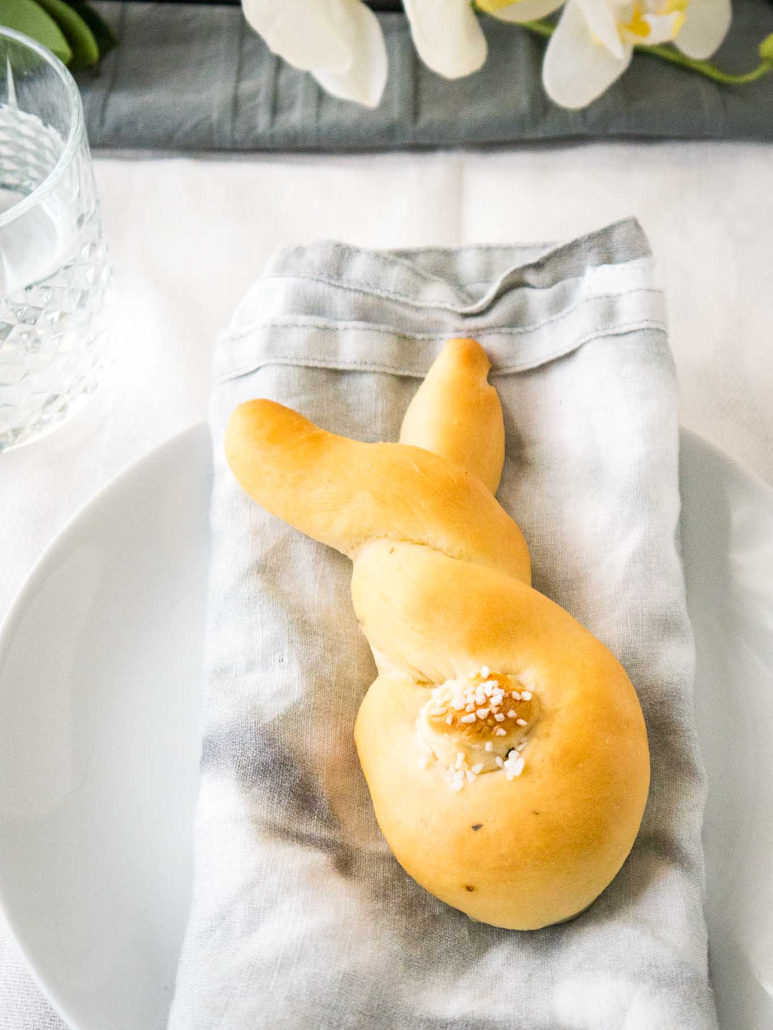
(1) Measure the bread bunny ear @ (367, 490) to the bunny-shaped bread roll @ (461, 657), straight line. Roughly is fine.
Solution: 6 cm.
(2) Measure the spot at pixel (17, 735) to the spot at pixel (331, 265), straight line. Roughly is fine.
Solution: 19 cm.
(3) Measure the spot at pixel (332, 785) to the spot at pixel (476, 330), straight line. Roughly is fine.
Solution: 17 cm.
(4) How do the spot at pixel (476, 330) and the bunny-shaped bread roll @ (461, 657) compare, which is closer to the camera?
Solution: The bunny-shaped bread roll @ (461, 657).
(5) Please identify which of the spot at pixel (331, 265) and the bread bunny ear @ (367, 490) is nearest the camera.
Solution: The bread bunny ear @ (367, 490).
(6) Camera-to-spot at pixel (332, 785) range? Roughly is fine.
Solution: 42 cm.
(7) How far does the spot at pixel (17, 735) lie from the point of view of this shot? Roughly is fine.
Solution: 43 cm.
